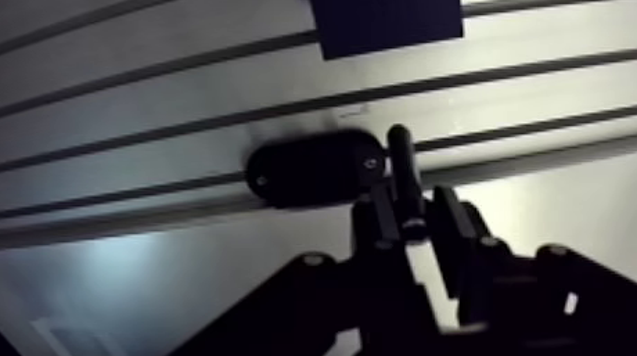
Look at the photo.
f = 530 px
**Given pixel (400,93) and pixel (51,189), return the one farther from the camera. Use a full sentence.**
Seen from the camera, of pixel (400,93) and pixel (51,189) the further one is pixel (51,189).

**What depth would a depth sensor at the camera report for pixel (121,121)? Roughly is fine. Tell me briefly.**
Pixel (121,121) has a depth from the camera of 37cm.

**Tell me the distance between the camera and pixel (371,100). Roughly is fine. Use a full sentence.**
As far as I can tell, pixel (371,100) is 36cm from the camera.

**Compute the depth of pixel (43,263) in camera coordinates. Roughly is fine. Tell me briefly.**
In this image, the depth of pixel (43,263) is roughly 46cm.

